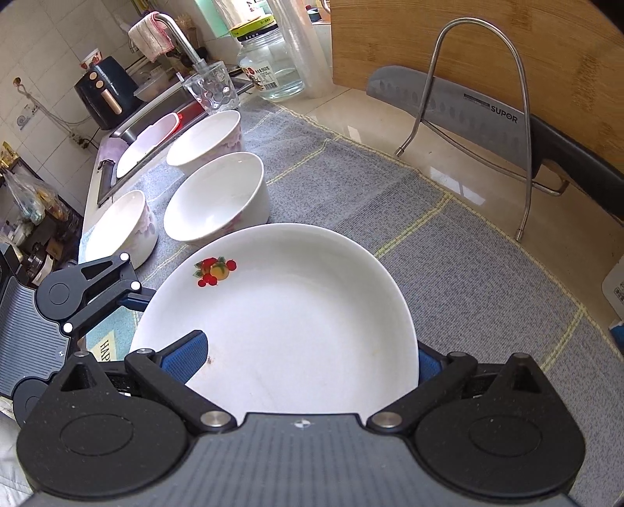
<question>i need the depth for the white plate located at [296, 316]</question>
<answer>Looks like 0.158 m.</answer>
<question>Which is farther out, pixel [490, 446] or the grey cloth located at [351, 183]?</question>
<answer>I'd go with the grey cloth located at [351, 183].</answer>
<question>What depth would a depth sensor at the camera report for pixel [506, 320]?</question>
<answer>Somewhere near 0.157 m.</answer>
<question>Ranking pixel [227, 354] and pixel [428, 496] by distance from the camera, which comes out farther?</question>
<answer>Pixel [227, 354] sits farther back.</answer>
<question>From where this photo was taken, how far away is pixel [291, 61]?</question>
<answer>Roughly 0.373 m from the viewpoint.</answer>
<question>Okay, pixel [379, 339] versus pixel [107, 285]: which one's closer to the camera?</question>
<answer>The closer one is pixel [379, 339].</answer>
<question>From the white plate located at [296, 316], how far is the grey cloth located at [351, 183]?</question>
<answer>They're about 0.160 m apart.</answer>
